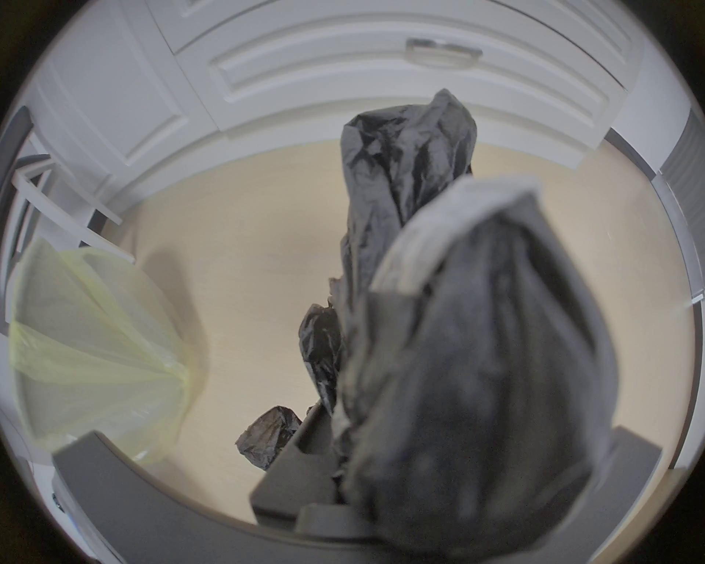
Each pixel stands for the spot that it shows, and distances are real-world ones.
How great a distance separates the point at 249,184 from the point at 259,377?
32.1cm

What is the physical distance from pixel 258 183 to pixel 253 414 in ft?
1.172

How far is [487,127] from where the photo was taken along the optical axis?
0.240 m

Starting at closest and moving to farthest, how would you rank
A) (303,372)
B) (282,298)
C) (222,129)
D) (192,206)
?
1. (303,372)
2. (282,298)
3. (222,129)
4. (192,206)

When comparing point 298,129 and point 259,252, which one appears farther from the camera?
point 298,129

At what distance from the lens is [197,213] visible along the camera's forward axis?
0.305 m

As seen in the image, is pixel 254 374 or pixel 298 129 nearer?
pixel 254 374

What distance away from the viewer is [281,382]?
0.189 meters

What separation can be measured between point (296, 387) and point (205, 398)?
147mm

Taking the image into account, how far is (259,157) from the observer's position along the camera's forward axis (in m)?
0.333

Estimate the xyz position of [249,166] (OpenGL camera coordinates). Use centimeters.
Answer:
(-21.1, 24.0, -32.7)

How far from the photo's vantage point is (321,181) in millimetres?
277

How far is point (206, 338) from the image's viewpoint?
0.724ft

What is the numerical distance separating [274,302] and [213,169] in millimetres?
404

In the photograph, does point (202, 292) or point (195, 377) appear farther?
point (202, 292)

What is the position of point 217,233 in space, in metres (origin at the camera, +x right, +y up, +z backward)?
(-0.227, 0.083, -0.277)

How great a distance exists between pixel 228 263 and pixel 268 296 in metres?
0.096

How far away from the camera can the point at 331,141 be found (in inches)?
12.39

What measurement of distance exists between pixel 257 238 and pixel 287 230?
0.050 meters

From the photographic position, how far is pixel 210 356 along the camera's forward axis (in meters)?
0.212

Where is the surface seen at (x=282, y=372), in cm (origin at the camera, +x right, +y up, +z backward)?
(-7.6, -9.9, -19.2)

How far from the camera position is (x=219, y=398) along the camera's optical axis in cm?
19.1

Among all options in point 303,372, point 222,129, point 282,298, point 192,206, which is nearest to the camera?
point 303,372
